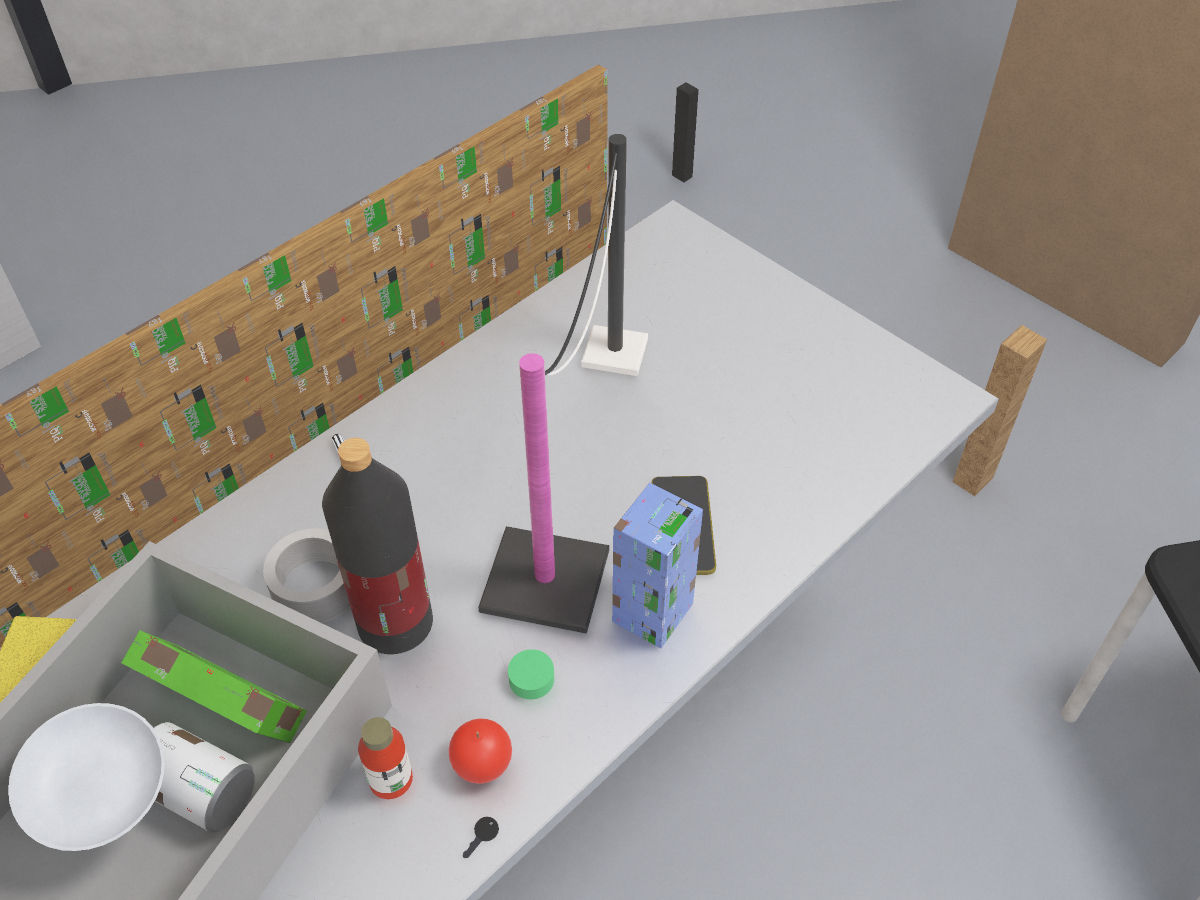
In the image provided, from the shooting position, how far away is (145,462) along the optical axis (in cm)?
163.4

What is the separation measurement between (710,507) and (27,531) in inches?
33.84

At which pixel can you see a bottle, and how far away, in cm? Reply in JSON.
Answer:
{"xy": [384, 759], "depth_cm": 123.1}

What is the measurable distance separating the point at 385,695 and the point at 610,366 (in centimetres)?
56.7

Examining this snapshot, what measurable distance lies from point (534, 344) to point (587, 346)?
0.256 feet

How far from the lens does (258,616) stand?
1.322m

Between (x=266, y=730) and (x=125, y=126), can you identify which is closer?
(x=266, y=730)

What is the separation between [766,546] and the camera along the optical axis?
4.917ft

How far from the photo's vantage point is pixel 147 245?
2909 mm

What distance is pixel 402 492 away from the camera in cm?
124.5

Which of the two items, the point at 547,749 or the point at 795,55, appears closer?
the point at 547,749

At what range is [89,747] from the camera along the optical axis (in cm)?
124.4

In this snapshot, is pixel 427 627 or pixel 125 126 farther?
pixel 125 126

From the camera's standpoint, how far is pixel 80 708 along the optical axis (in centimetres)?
123.8

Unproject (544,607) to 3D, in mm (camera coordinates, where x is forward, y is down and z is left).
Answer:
(1425, 182, 64)

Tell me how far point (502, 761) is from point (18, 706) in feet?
1.601

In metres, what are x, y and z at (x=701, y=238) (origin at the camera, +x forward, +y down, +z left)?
(1.865, -0.320, -0.154)

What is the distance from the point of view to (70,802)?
47.83 inches
